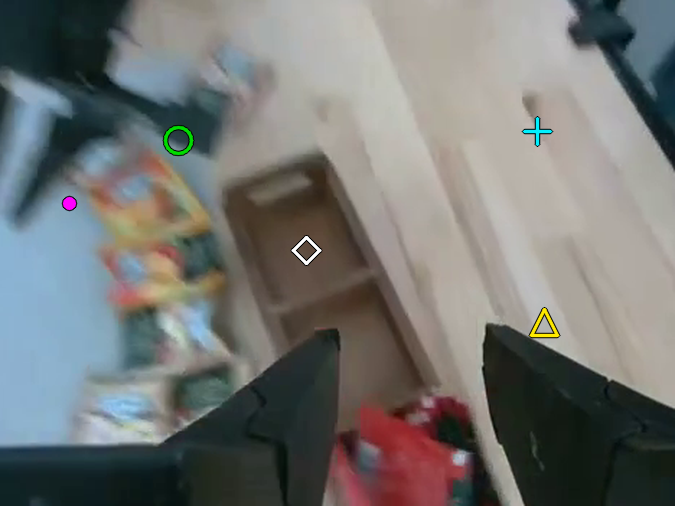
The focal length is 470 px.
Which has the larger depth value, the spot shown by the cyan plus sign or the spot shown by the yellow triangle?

The spot shown by the cyan plus sign.

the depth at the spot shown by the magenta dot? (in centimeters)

Approximately 34.5 cm.

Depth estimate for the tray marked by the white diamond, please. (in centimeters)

Approximately 32.6 cm.

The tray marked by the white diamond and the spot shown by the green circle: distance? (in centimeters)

Approximately 11.2 cm.

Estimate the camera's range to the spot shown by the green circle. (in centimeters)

Approximately 25.5 cm.

